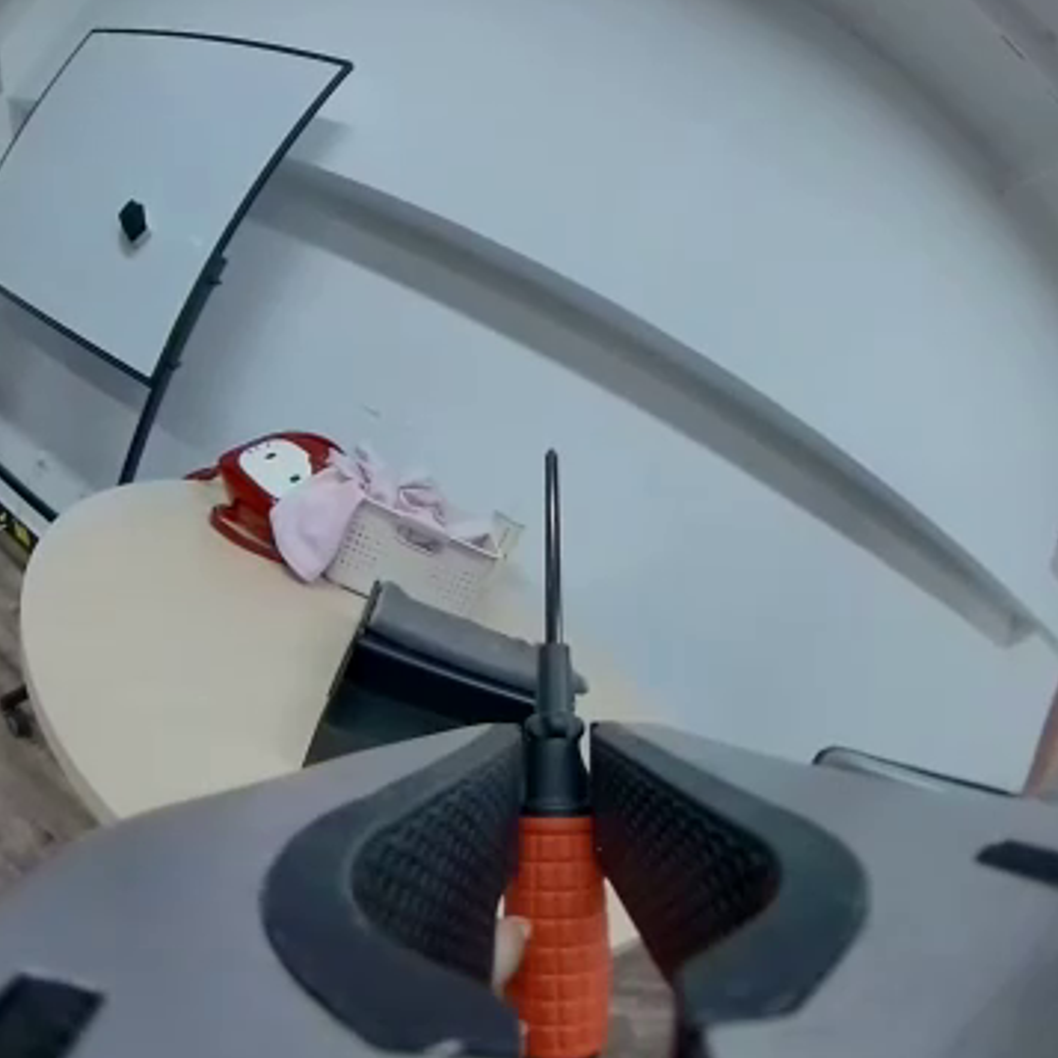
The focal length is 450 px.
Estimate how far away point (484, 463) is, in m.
1.120
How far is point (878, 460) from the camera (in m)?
1.076
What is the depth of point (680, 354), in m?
1.065
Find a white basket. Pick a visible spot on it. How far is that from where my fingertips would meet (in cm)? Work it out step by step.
Where the fingertips would meet: at (577, 703), depth: about 11.0 cm
White basket: at (386, 546), depth: about 60.7 cm
Forward = object depth - fingertip depth = 60.7 - 11.0 = 49.7 cm
Right of the fingertips: about -23.3 cm
Down from the fingertips: about 1.5 cm
Distance = sqrt(forward^2 + right^2 + down^2) = sqrt(49.7^2 + (-23.3)^2 + 1.5^2) = 54.9 cm
